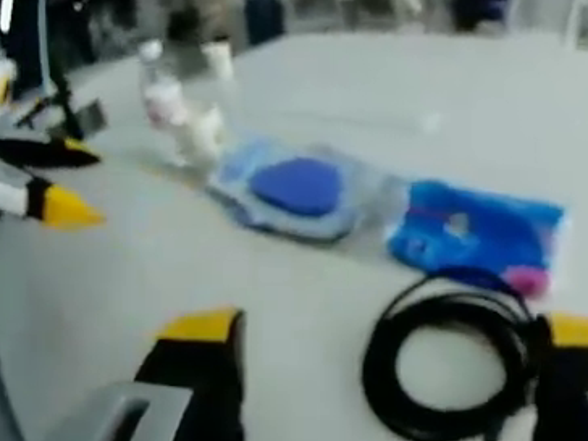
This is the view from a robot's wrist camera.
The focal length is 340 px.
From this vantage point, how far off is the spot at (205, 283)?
299 millimeters
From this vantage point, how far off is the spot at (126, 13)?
4390 millimeters
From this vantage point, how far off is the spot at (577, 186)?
261 millimeters
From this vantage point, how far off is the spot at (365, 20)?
2297 millimeters
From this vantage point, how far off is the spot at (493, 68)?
545 millimeters
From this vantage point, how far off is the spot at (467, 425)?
152 millimeters
